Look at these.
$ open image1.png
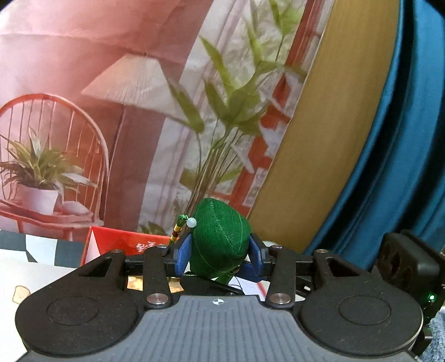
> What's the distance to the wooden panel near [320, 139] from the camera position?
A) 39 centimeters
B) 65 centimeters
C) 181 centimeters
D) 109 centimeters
B
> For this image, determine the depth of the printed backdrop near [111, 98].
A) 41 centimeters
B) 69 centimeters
A
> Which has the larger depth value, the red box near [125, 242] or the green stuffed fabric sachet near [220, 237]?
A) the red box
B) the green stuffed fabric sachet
A
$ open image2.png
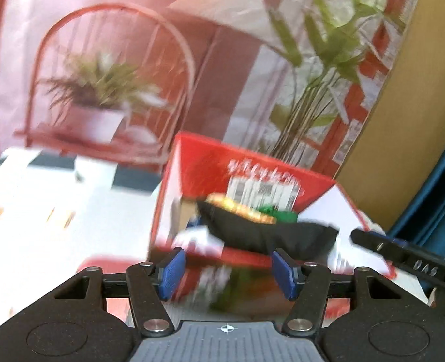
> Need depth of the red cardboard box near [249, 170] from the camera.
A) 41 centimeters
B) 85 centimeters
A
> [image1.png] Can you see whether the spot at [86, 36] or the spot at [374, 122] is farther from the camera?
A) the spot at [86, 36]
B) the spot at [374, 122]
B
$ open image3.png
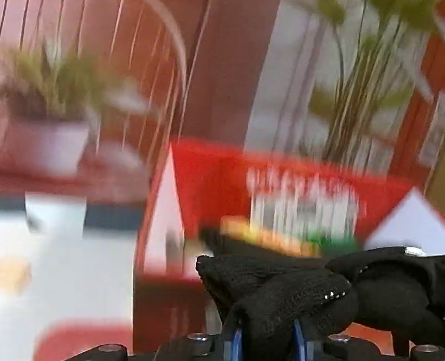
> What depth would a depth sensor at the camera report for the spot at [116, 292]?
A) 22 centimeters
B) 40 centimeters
B
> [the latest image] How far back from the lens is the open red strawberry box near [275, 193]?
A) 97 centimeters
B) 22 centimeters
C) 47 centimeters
C
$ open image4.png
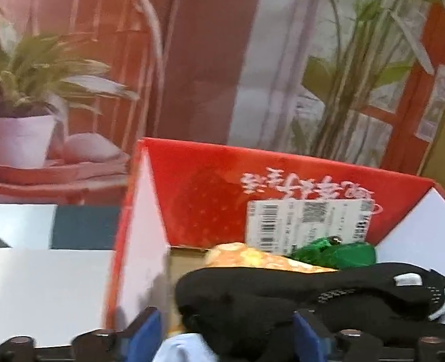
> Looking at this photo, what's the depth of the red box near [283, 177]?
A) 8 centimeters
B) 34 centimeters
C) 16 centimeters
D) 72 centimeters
B
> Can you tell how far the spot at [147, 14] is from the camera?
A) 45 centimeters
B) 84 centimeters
A
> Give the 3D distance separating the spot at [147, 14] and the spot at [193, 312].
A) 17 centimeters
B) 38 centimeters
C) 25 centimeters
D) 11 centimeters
B
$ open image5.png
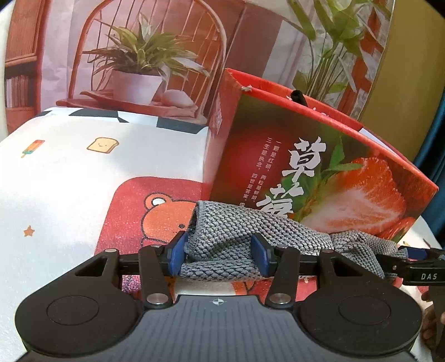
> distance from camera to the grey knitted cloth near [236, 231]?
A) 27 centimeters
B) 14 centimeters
B
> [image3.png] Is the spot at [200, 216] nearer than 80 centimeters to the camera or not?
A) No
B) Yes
B
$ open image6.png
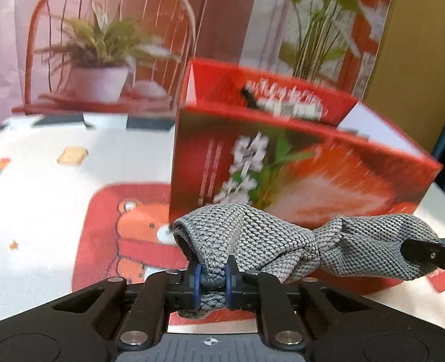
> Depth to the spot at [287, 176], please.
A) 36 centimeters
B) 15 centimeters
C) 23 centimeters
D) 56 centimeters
C
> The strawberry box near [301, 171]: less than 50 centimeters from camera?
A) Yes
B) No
A
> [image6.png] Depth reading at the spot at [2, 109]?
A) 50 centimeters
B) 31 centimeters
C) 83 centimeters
A
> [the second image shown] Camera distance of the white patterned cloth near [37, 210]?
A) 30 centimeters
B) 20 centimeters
A
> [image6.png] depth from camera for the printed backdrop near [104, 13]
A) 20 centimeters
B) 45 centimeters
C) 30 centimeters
B
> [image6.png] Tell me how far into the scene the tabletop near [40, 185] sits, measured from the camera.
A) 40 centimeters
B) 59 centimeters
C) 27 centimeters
C
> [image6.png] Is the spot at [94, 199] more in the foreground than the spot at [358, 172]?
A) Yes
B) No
B
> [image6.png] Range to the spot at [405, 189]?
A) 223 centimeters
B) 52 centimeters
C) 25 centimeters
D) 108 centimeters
C
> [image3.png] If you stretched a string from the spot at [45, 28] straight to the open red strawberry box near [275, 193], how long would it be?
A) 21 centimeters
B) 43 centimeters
B
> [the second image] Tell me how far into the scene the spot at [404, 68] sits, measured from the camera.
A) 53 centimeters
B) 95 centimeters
A
